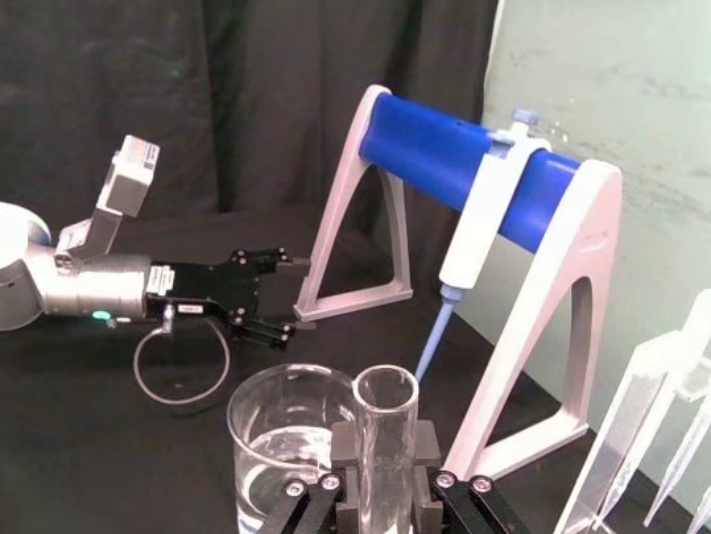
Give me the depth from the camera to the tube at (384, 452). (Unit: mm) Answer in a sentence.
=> The tube at (384, 452) is at a depth of 134 mm.
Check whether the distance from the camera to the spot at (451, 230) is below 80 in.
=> yep
